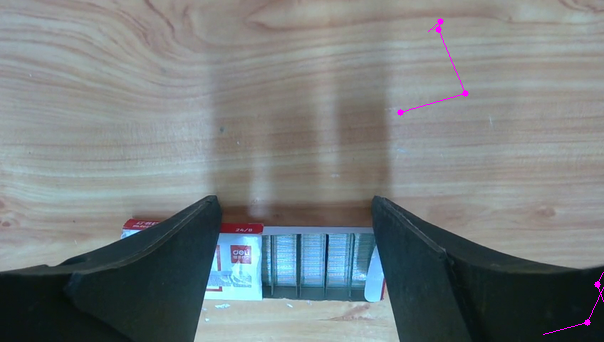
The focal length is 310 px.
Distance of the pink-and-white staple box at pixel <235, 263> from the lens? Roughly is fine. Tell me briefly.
0.15 m or so.
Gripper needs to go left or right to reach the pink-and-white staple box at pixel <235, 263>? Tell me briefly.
Confirmed: left.
